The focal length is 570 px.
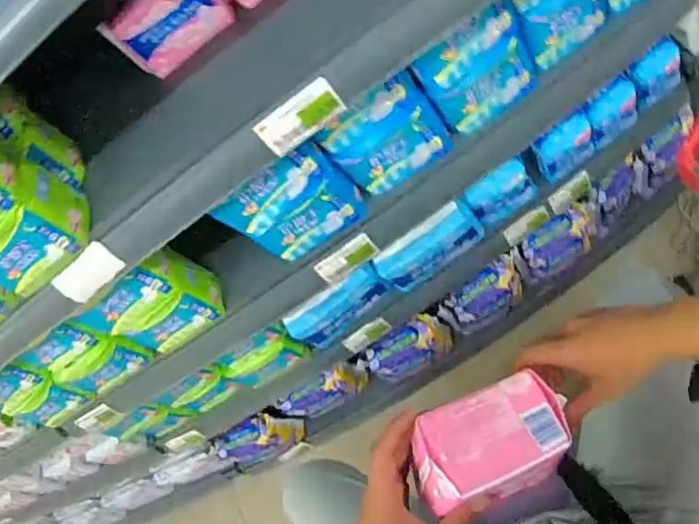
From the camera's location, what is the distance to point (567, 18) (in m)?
0.60

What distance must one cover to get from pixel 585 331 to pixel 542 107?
37.3cm

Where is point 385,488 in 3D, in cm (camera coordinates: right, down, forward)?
(3.0, 18.2, 42.9)

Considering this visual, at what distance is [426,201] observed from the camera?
76.1cm

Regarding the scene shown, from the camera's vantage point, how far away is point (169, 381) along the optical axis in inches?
33.20

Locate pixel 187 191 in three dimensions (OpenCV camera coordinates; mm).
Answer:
(-156, -66, 530)

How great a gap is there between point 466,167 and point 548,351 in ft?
1.10

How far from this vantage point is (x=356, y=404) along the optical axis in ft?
3.70

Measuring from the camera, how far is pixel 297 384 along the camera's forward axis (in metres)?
1.03

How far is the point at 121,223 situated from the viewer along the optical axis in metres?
0.53

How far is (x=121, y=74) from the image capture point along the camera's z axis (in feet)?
1.95

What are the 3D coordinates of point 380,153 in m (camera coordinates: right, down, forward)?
(0.037, -0.127, 0.658)

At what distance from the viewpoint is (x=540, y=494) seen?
1.967ft

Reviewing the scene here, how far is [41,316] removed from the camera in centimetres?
59.8
